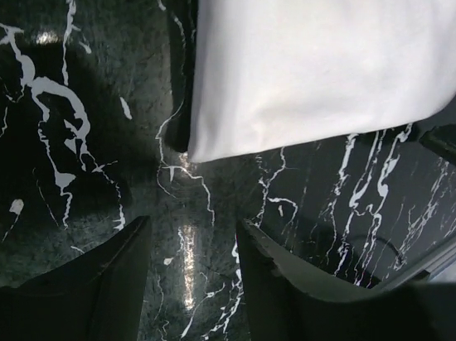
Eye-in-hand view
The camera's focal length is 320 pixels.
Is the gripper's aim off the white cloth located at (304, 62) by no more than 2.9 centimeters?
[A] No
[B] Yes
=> A
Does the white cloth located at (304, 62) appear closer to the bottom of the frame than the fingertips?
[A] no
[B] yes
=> A
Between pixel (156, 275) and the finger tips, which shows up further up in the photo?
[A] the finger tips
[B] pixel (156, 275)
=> A
